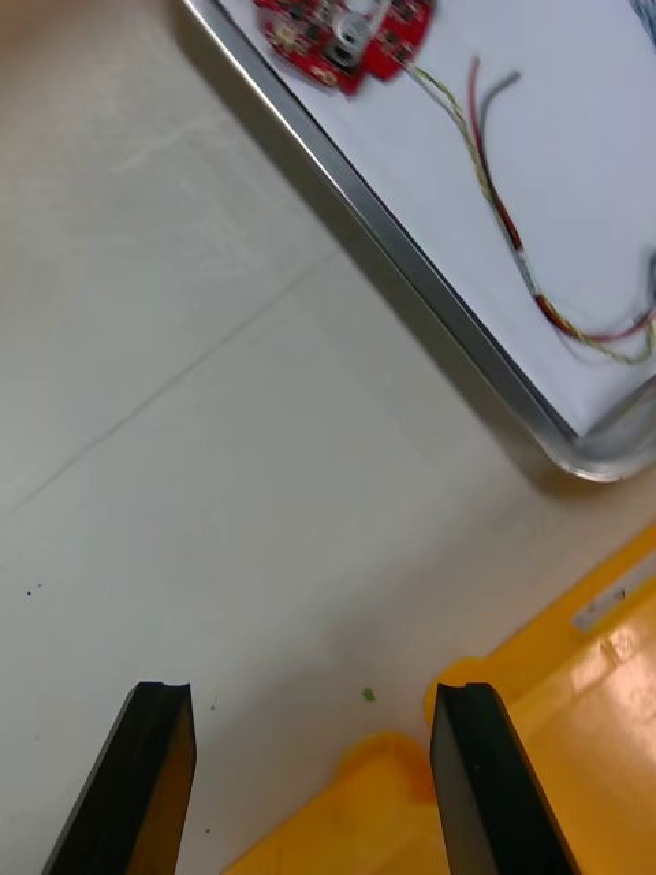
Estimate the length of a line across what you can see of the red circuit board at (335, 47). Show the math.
Real size ≈ 7.2 cm
Endpoints: (274, 47), (417, 47)
Size in the image = 417 − 274 = 143 px
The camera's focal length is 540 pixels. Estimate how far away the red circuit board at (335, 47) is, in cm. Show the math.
Depth = focal length × real size / size in the image = 540 × 7.2 / 143 = 27.2 cm
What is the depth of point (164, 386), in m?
0.267
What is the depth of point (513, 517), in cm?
28.5
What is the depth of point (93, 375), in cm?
26.4
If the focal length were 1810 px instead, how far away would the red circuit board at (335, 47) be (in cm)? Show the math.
Depth = focal length × real size / size in the image = 1810 × 7.2 / 143 = 91.1 cm
